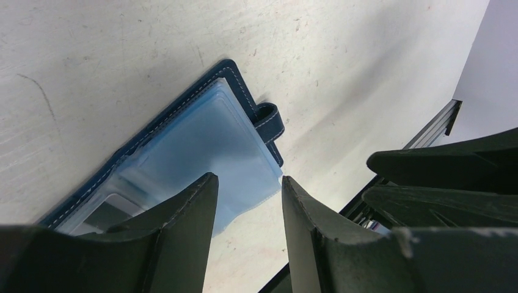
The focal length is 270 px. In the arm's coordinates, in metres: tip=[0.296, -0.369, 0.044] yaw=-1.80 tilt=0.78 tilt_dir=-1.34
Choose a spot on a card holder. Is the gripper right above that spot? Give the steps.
Card holder: at (263, 115)
Where the gripper would land: (226, 163)
Gap right in the image ≈ 0.034 m
Gap up in the image ≈ 0.021 m
Image right, in the arm's axes = (cos(yaw), sin(yaw)) = (cos(-1.80), sin(-1.80)) = (-0.227, -0.974)
Image up, in the arm's axes = (-sin(yaw), cos(yaw)) = (0.974, -0.227)
Move = gap right × image right + gap up × image up = 0.034 × (-0.227, -0.974) + 0.021 × (0.974, -0.227) = (0.013, -0.038) m
Target = tip + move = (0.296, -0.369) + (0.013, -0.038) = (0.309, -0.407) m
Distance to move = √(0.013² + (-0.038)²) = 0.040 m
Lined up (within 0.02 m)? 0.040 ≥ 0.02, so no
